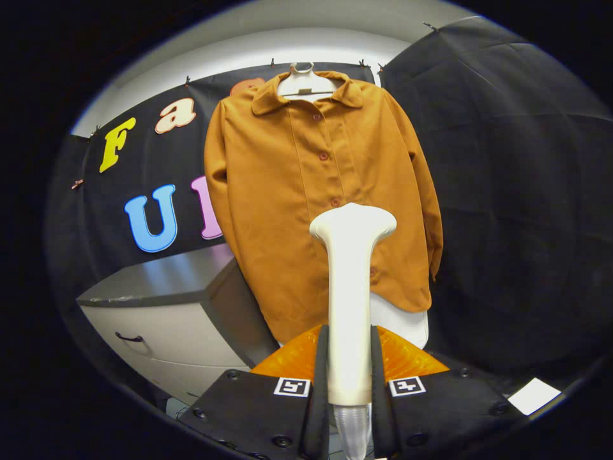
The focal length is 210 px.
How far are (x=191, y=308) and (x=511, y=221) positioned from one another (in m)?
0.834

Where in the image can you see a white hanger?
(304, 82)

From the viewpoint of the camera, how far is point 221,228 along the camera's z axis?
368 millimetres

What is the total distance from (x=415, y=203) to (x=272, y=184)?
10.75 inches

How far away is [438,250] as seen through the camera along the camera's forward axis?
45.6 cm

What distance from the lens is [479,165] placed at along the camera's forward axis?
507 millimetres

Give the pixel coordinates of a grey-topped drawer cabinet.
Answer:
(173, 319)

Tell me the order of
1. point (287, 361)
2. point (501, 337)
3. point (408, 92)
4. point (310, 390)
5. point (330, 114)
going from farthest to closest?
point (408, 92) → point (501, 337) → point (330, 114) → point (287, 361) → point (310, 390)

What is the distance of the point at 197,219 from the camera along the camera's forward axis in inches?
33.79

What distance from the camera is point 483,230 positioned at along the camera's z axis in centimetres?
54.5

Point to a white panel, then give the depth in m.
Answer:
(400, 319), 0.381 m

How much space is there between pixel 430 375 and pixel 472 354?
1062mm

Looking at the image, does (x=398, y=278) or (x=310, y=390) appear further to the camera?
(x=398, y=278)

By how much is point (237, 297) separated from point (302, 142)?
1.066 ft

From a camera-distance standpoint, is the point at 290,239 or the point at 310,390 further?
the point at 290,239

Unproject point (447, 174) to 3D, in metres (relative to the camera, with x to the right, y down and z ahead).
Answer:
(0.543, -0.267, 0.666)

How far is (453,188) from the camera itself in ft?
2.144

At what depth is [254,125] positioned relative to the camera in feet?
1.154

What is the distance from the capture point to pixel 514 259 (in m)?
0.420

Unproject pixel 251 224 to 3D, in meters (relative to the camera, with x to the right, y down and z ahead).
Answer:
(-0.096, -0.011, 0.359)
